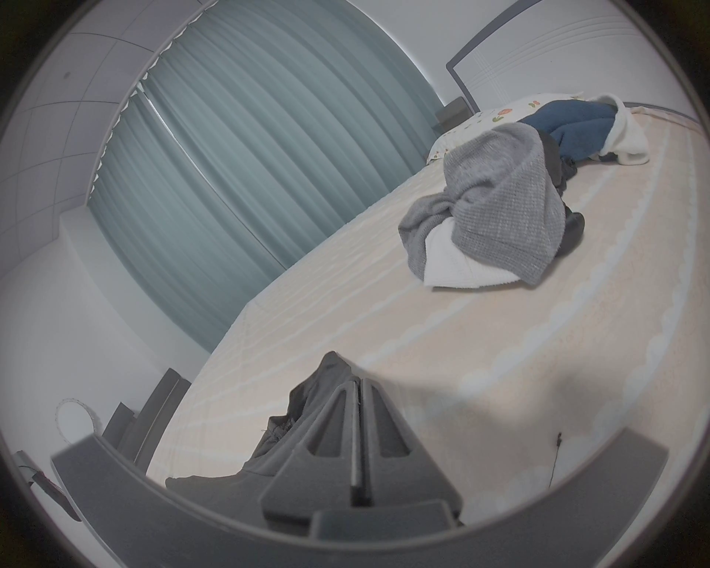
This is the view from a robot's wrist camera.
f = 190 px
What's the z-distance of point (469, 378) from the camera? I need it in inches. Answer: Its depth is about 4.8 in.
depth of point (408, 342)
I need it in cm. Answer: It's about 18.6 cm away.
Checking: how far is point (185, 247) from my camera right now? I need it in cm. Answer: About 137.8 cm.
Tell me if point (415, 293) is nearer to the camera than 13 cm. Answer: No
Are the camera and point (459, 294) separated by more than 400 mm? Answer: No
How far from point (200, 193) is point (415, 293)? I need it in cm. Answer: Best guess: 176.3 cm.
